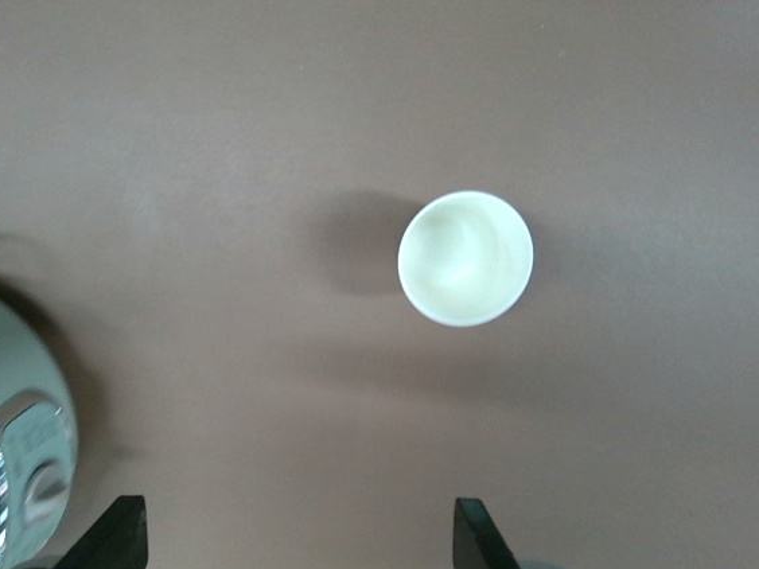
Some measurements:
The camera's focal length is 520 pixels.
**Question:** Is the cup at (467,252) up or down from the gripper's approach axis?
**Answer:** Up

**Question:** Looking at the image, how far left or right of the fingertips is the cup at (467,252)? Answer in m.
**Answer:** Right: 0.094m

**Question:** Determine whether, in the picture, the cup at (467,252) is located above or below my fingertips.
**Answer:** Above

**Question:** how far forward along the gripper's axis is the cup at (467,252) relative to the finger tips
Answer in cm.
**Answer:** 17.1cm

